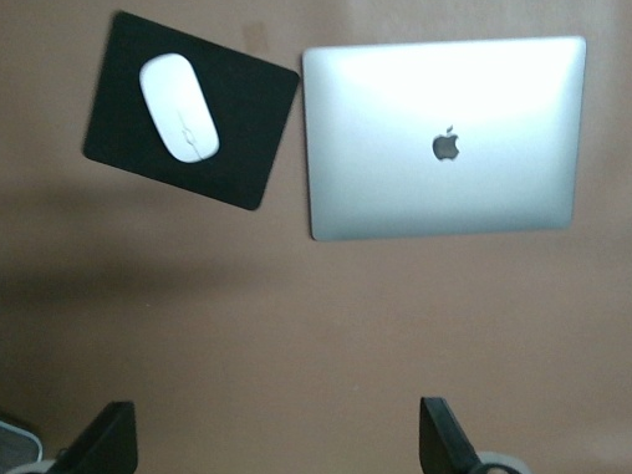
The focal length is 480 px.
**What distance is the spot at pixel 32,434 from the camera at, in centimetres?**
about 59.0 cm

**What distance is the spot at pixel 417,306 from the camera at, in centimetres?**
about 59.0 cm

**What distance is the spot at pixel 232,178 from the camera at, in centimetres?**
about 54.0 cm

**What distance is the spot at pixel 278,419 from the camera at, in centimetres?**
about 62.9 cm

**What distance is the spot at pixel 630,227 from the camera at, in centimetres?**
about 56.9 cm

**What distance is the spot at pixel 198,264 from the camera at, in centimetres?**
about 56.7 cm

